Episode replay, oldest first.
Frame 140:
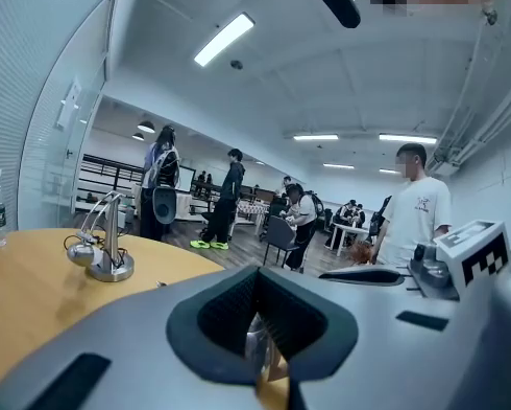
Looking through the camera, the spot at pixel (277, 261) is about 264 centimeters away.
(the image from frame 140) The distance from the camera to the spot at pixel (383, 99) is 249 centimeters.
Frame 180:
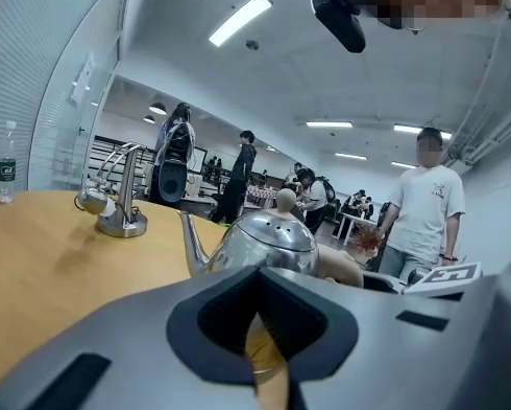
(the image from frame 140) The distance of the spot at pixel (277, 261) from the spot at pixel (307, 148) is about 450 centimeters.
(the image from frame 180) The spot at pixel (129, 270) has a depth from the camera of 28 centimeters.
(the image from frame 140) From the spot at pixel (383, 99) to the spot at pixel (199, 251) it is 485 centimeters.
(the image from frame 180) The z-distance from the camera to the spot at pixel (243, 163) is 238 centimeters.
